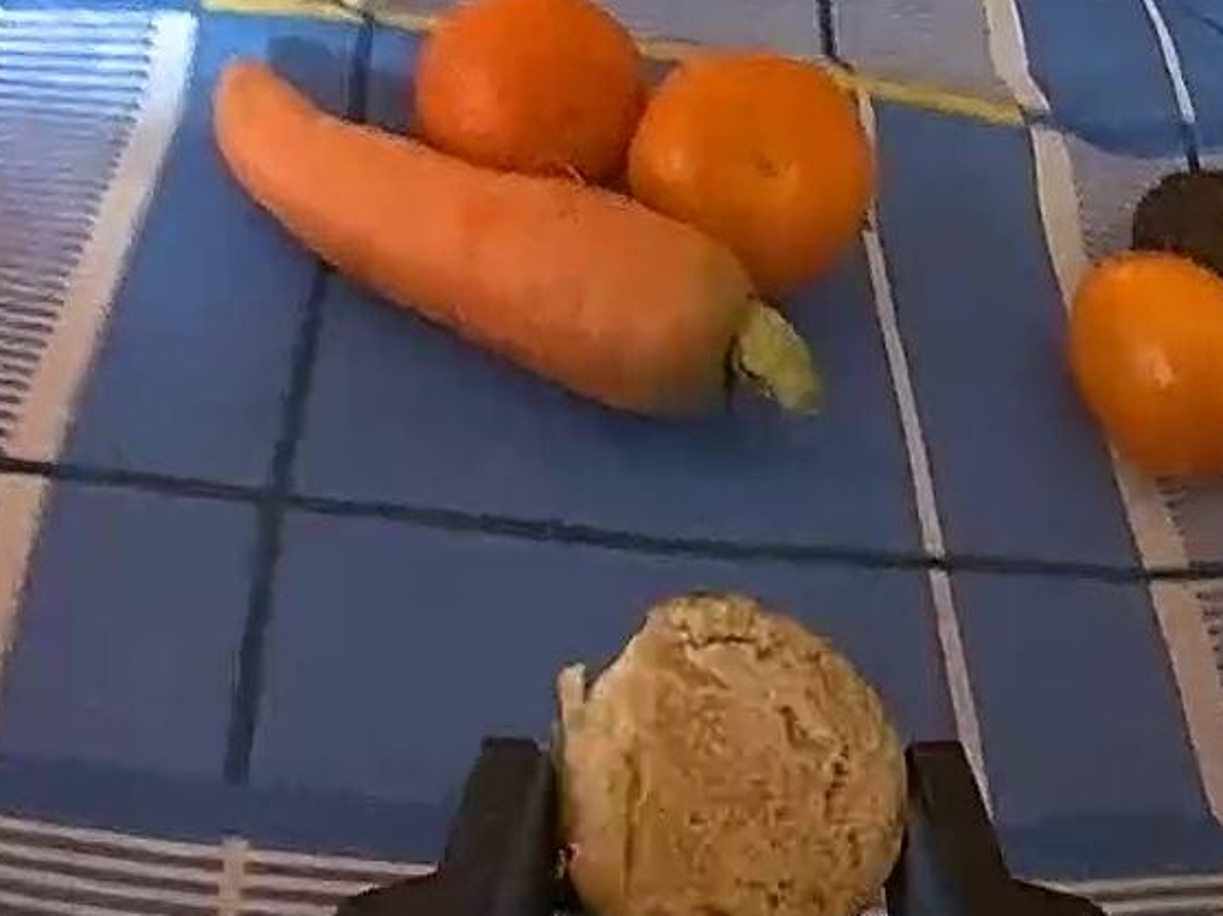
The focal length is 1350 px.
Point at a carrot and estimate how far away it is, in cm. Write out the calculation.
Pixel: (562, 277)
Endpoints: (472, 338), (549, 175)
Span in the image = √((549 - 472)² + (338 - 175)²) = 180 px
Real span ≈ 2.6 cm
Depth = focal length × real span / span in the image = 1350 × 2.6 / 180 = 19.5 cm
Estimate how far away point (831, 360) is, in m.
0.219
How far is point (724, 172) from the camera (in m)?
0.203
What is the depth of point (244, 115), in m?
0.206
